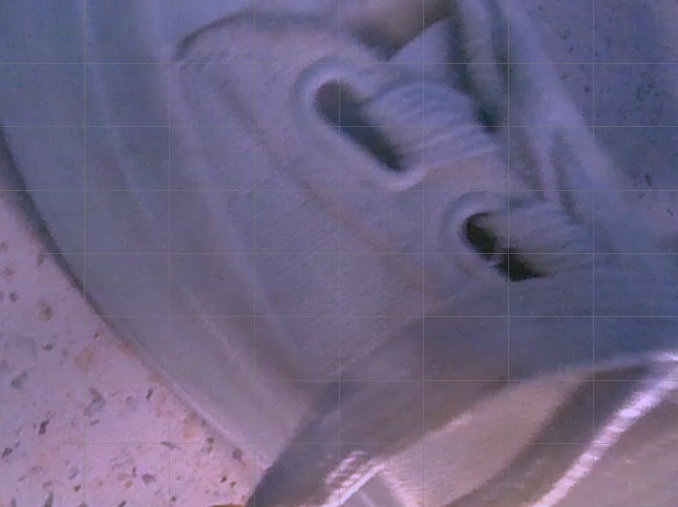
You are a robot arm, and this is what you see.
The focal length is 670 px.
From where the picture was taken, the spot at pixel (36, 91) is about 10.3 cm away.
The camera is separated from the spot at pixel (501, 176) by 10.7 cm.
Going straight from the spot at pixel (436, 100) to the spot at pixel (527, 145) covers 1.7 cm.
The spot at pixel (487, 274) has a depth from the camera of 10.6 cm.
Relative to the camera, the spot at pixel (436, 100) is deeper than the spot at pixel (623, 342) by 2.1 cm.
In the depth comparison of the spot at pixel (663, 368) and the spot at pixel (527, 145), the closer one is the spot at pixel (663, 368).
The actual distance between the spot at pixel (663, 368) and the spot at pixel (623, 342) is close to 0.6 cm.
